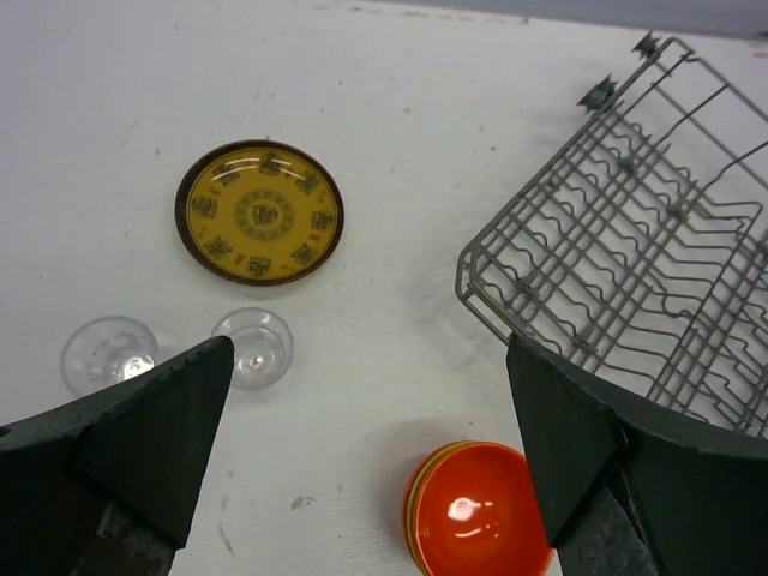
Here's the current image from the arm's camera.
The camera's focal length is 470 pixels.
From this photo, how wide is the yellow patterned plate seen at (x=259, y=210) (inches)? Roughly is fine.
6 inches
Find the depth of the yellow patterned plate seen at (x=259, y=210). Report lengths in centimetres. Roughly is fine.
44 centimetres
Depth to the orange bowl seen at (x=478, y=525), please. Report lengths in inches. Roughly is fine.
14 inches
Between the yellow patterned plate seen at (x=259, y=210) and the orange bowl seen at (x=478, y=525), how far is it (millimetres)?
333 millimetres
